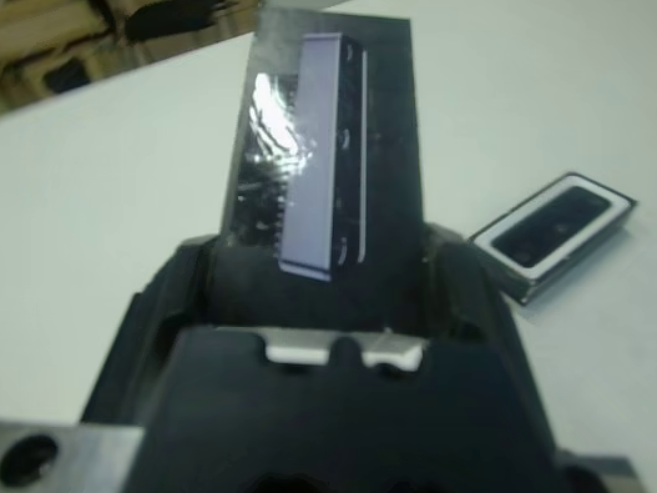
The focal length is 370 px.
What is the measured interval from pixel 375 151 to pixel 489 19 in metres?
0.540

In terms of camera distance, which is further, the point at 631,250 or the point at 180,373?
the point at 631,250

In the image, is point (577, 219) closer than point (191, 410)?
No

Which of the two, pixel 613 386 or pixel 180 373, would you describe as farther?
pixel 613 386

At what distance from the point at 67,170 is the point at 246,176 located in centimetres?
37.5

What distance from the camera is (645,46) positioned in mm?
432

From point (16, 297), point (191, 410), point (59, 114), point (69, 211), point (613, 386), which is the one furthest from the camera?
point (59, 114)

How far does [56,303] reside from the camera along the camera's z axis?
262mm

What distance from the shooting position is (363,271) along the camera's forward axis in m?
0.095

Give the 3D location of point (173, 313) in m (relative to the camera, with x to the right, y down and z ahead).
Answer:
(-0.032, 0.014, 0.074)

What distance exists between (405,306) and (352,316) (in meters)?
0.014

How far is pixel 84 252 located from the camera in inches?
11.62

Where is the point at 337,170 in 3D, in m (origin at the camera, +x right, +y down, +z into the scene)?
(0.002, -0.022, 0.107)

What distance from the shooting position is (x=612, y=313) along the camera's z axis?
21.0 cm

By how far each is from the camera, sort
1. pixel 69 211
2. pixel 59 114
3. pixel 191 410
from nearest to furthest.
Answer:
pixel 191 410
pixel 69 211
pixel 59 114

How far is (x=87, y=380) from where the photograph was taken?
218 millimetres

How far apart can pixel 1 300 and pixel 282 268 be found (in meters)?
0.298

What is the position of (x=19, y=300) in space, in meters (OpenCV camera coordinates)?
(-0.235, 0.040, 0.268)

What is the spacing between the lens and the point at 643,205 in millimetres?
265

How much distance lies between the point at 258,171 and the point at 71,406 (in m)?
0.203

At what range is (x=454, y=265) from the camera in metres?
0.090

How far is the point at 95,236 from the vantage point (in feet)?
1.005

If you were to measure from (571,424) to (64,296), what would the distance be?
330 millimetres
